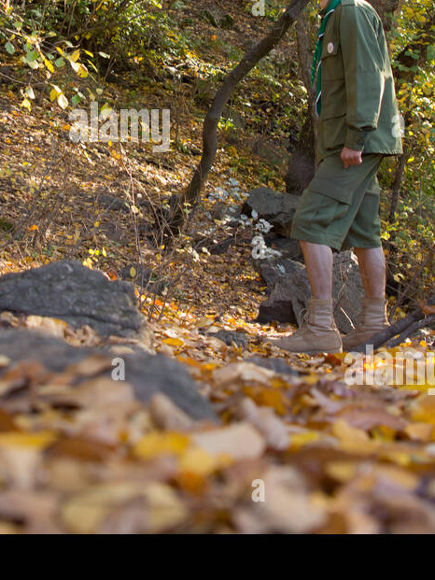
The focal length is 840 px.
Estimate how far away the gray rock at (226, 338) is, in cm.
448.4
